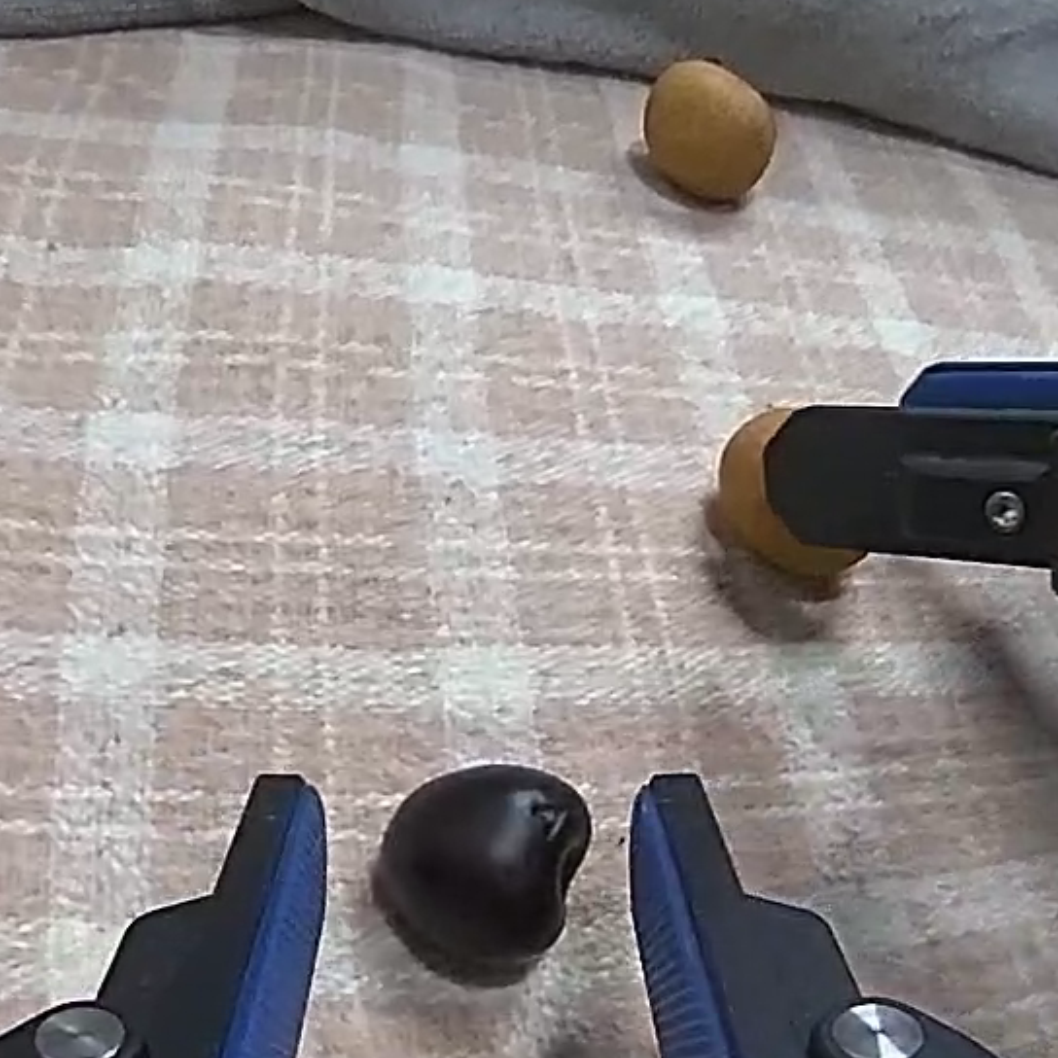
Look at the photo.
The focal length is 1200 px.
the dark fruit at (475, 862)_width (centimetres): 2
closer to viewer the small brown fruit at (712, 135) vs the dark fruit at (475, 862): dark fruit
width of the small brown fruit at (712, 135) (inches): 1
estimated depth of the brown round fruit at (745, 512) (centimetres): 17
